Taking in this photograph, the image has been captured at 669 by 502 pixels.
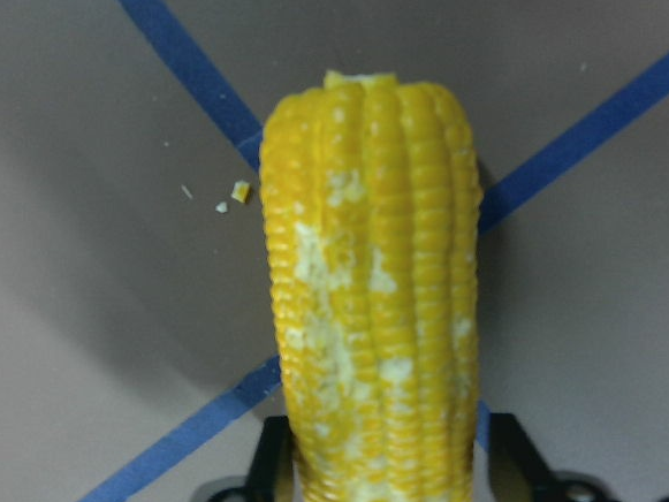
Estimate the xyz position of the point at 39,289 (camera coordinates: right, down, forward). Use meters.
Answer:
(-0.087, 0.011, 0.160)

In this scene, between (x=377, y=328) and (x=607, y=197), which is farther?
(x=607, y=197)

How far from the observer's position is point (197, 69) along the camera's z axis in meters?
0.147

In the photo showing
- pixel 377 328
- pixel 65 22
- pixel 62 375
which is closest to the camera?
pixel 377 328

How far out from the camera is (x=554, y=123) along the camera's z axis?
15.4 cm

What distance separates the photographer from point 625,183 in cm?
15.8

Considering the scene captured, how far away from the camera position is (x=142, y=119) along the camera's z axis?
0.491ft

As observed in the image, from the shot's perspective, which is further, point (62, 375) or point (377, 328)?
point (62, 375)

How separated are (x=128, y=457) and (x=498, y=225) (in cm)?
13.8

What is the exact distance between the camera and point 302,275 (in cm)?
11.6

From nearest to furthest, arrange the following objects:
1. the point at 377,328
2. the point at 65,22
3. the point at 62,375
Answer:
the point at 377,328
the point at 65,22
the point at 62,375

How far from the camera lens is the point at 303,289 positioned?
0.117 meters

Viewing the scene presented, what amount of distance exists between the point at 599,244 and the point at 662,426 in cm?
7.0

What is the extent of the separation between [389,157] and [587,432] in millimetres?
130

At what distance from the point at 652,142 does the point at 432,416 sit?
106mm

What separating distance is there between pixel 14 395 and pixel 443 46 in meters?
0.165

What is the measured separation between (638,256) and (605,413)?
2.13 inches

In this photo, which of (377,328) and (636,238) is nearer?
(377,328)

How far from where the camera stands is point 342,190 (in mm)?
105

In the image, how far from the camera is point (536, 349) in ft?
0.556

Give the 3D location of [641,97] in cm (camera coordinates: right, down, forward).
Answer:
(8.9, -4.5, 15.2)

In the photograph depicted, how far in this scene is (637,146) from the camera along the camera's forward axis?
0.511 feet

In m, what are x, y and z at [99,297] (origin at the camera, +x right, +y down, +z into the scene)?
(-0.070, 0.014, 0.161)
